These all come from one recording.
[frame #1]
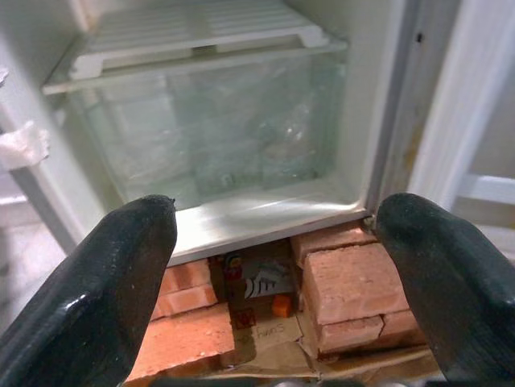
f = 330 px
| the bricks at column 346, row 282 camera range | 447mm |
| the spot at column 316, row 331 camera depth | 507mm |
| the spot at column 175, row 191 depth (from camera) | 490mm |
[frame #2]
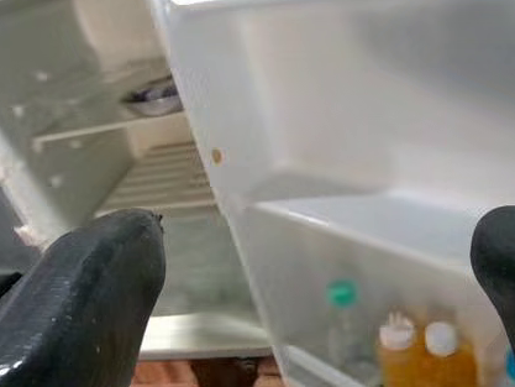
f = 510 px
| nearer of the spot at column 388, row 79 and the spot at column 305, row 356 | the spot at column 388, row 79 |
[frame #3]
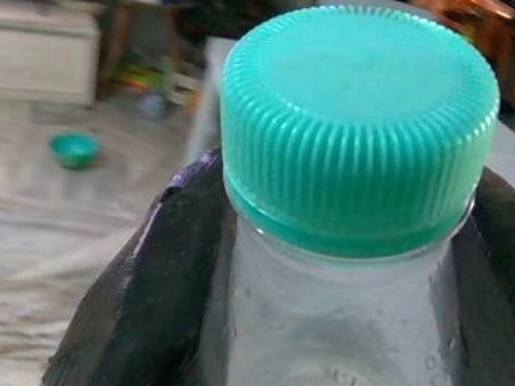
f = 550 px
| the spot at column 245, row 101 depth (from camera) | 63mm |
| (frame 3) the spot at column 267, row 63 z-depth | 67mm |
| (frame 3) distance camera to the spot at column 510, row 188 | 73mm |
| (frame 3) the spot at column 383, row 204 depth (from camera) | 60mm |
